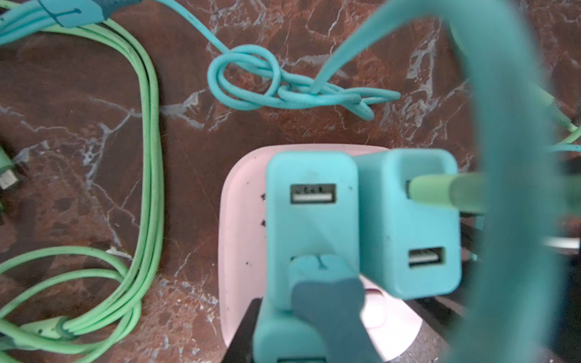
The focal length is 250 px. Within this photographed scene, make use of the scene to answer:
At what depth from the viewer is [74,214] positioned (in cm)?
13.8

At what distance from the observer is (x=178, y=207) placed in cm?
14.0

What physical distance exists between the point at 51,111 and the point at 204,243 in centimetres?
10.3

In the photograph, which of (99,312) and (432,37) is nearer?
(99,312)

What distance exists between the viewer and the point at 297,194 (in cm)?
6.5

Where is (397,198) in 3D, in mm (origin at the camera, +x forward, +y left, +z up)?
(66, -29, -4)

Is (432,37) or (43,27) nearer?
(43,27)

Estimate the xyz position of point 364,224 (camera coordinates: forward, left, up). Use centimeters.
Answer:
(7.3, -2.2, -1.2)

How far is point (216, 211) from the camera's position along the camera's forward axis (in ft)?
0.464

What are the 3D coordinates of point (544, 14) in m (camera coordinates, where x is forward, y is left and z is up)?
(0.152, -0.171, 0.105)

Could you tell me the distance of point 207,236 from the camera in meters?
0.141

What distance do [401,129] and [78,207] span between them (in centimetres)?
18.6

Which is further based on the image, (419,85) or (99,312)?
(419,85)

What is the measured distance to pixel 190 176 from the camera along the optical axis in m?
0.140

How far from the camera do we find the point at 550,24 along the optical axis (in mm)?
152

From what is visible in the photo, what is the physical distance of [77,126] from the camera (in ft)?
0.450

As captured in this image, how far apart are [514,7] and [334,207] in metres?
0.197

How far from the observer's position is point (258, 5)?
141 millimetres

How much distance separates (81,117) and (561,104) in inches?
11.60

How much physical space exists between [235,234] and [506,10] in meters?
0.211

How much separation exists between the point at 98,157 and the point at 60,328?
7.8 centimetres
